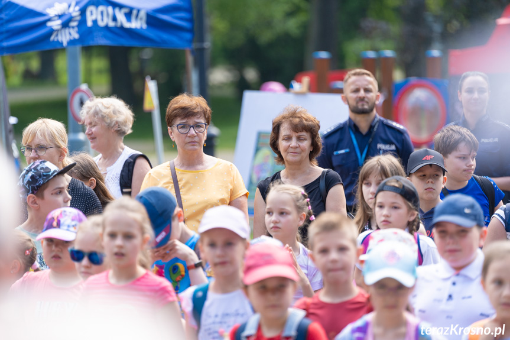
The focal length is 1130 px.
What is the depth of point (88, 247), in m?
6.16
